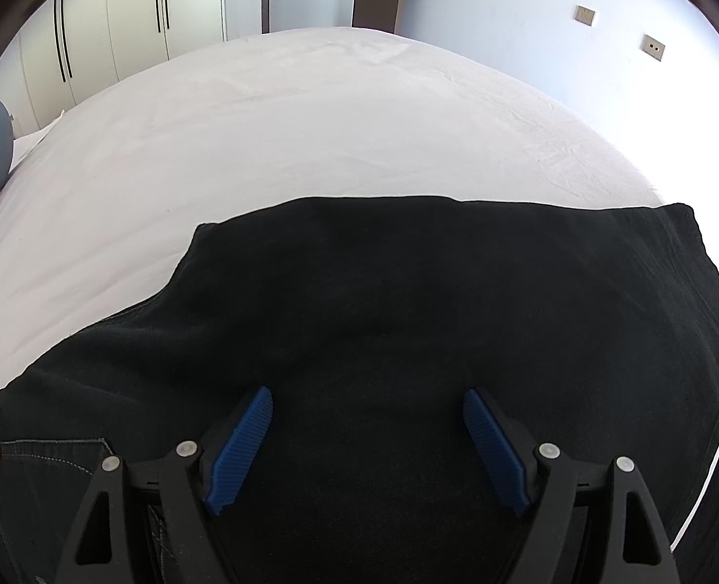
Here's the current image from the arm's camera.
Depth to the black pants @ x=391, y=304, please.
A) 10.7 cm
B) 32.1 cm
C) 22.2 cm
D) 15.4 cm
D
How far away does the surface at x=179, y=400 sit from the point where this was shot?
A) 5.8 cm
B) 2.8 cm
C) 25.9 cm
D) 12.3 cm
D
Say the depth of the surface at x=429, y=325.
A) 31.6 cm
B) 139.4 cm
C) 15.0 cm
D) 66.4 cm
C
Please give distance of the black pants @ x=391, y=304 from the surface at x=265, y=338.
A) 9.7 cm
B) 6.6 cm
B
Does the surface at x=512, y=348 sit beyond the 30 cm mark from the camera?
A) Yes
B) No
B
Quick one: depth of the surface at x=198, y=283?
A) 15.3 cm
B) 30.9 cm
A
